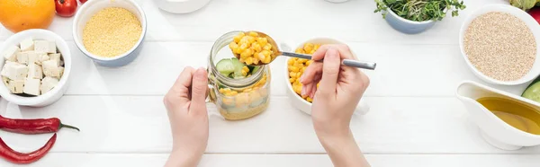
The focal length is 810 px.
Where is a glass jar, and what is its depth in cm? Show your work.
Location: (237, 89)
Opposite edges: (214, 42), (253, 116)
Span in the image = √((253 − 214)² + (116 − 42)²) = 84 px
Real span ≈ 11.2 cm
Distance = focal length × real span ÷ span in the image = 810 × 11.2 ÷ 84 = 108.0 cm
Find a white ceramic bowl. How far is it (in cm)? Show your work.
Location: (304, 102)
Opposite edges: (292, 49), (358, 114)
Span in the image = √((358 − 292)² + (114 − 49)²) = 93 px
Real span ≈ 12.7 cm
Distance = focal length × real span ÷ span in the image = 810 × 12.7 ÷ 93 = 110.6 cm
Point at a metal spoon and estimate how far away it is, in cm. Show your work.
Location: (307, 57)
Opposite edges: (233, 53), (375, 65)
Span in the image = √((375 − 233)² + (65 − 53)²) = 143 px
Real span ≈ 17.3 cm
Distance = focal length × real span ÷ span in the image = 810 × 17.3 ÷ 143 = 98.0 cm
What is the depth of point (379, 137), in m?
1.156
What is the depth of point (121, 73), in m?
1.181
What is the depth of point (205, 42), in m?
1.207
